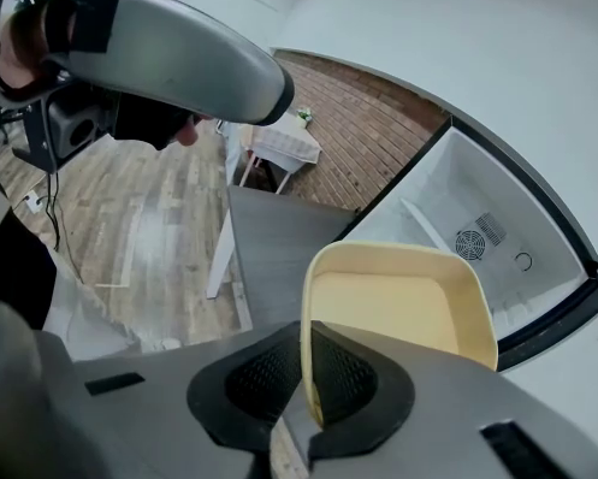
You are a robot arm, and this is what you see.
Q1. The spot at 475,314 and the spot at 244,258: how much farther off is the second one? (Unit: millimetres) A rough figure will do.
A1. 293 mm.

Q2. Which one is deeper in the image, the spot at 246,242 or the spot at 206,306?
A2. The spot at 206,306.

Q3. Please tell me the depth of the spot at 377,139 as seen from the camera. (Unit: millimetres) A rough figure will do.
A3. 995 mm.

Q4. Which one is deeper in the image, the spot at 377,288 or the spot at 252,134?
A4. The spot at 252,134.

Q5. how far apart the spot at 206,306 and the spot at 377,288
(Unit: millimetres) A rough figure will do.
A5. 1056 mm.

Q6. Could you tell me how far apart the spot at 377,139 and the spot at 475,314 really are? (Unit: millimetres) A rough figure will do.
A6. 1181 mm.

